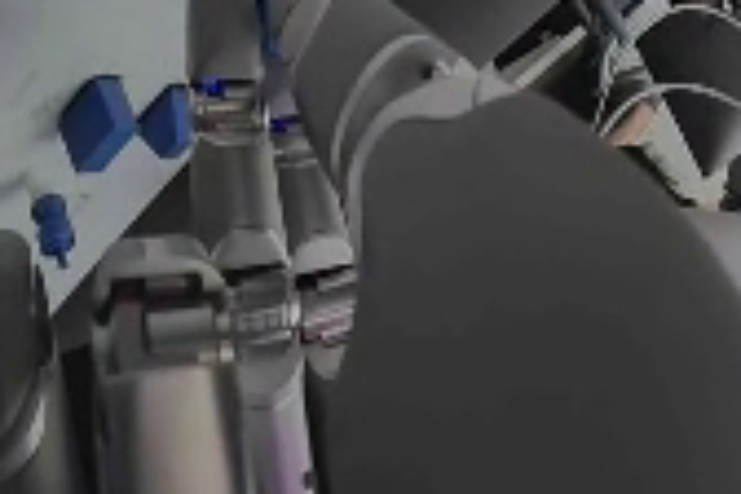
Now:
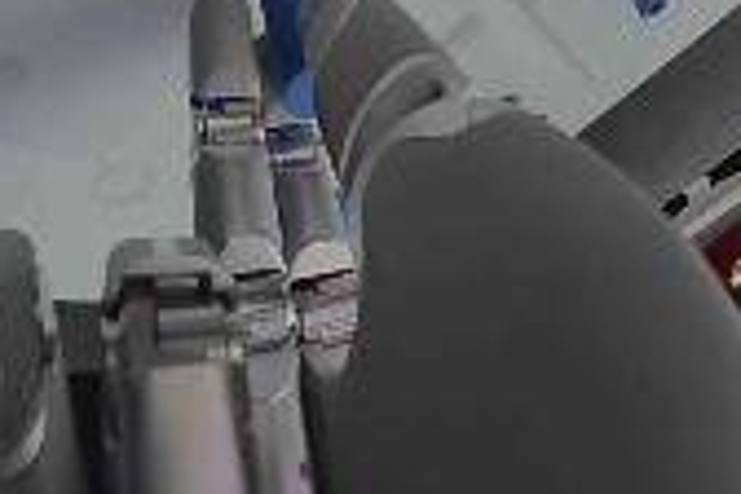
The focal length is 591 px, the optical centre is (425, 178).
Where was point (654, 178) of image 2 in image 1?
hidden
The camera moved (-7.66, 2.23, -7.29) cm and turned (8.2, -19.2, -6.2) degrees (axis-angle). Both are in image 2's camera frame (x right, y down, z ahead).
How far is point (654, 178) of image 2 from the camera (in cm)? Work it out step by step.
In image 1: hidden, so can't triangulate
Depth ≈ 56.6 cm
